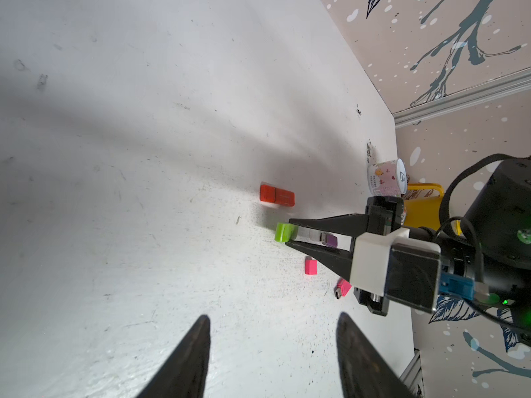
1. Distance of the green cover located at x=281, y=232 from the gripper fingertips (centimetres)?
14.1
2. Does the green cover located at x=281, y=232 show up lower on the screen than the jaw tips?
no
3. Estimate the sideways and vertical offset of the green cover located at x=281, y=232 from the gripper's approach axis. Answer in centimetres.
1.0 to the right, 5.0 down
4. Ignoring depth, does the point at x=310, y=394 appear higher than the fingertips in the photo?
no
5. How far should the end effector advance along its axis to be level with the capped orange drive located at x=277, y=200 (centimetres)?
16.5
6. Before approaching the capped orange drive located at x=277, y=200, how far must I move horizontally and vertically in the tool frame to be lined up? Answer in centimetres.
0.6 to the right, 3.2 down
